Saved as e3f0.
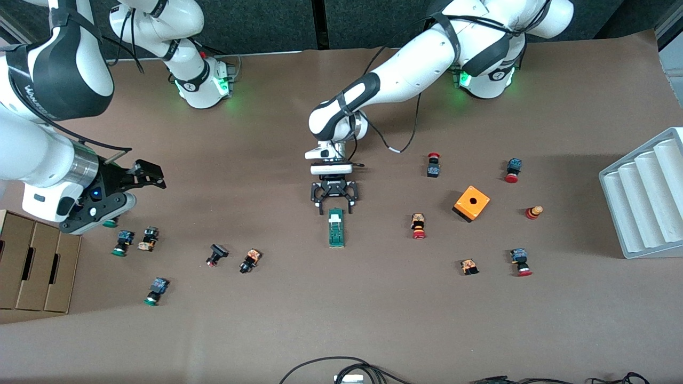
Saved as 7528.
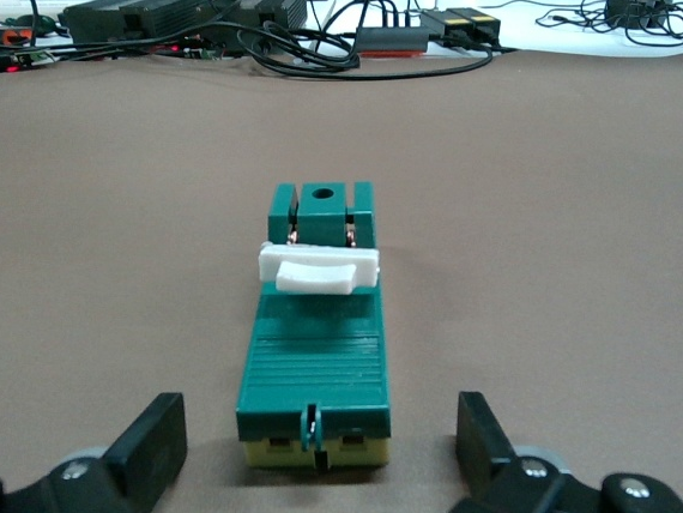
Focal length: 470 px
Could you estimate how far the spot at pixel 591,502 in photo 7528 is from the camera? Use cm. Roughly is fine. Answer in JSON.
{"result_cm": 10}
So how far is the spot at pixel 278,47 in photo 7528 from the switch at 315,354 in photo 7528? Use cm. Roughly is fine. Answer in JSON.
{"result_cm": 51}
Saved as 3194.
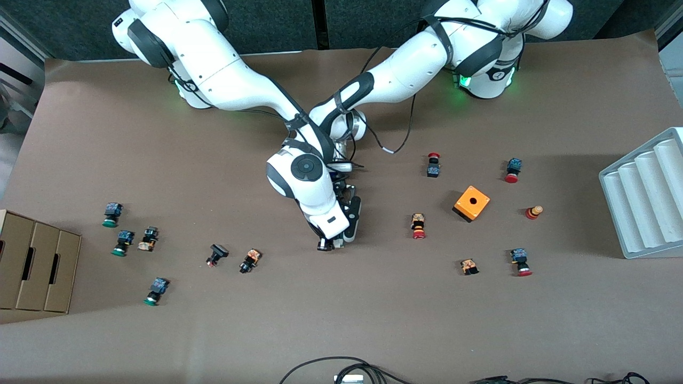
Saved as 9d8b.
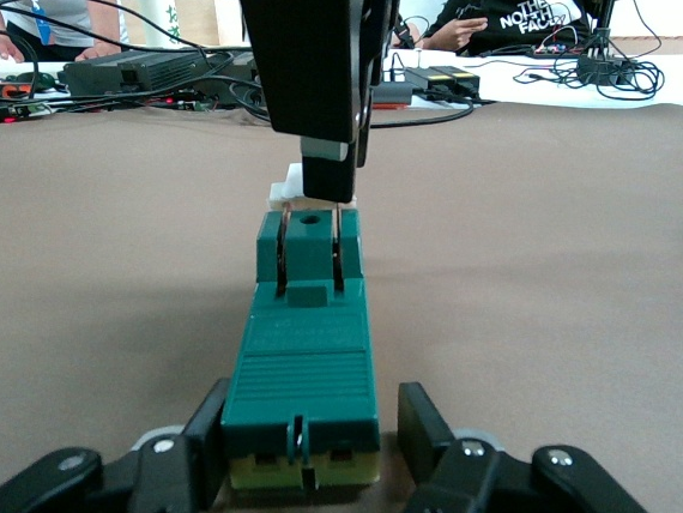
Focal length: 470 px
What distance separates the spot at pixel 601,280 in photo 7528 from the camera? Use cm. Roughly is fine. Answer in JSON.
{"result_cm": 21}
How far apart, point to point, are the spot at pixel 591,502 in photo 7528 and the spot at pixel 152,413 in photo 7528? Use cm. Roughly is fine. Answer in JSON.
{"result_cm": 12}
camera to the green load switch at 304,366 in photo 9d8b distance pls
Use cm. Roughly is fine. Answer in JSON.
{"result_cm": 14}
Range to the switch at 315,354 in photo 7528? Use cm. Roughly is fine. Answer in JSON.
{"result_cm": 14}
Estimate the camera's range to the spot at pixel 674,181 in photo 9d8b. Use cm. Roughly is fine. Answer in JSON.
{"result_cm": 35}
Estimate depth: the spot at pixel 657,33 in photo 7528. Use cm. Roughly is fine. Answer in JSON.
{"result_cm": 68}
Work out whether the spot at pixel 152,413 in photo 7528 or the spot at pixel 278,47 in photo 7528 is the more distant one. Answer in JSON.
{"result": "spot at pixel 278,47 in photo 7528"}
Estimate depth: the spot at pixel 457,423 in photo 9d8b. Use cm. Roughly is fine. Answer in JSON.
{"result_cm": 16}
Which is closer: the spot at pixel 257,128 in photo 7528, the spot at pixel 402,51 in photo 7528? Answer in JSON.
{"result": "spot at pixel 257,128 in photo 7528"}
